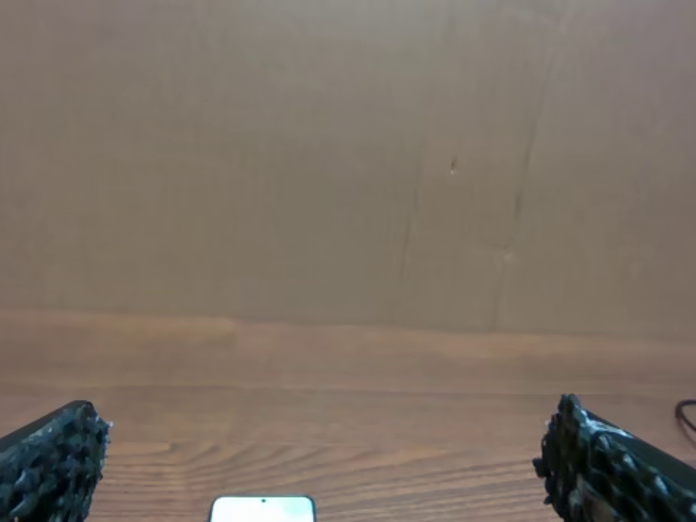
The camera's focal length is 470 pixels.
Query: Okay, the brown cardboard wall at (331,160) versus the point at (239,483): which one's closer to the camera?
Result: the point at (239,483)
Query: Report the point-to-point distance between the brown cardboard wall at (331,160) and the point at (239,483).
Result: 15.3 in
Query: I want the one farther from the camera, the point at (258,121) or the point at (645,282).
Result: the point at (645,282)
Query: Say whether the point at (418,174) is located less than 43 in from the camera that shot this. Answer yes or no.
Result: yes
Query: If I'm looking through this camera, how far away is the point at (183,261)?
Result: 24.3 in
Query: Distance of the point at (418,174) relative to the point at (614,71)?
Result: 10.9 in
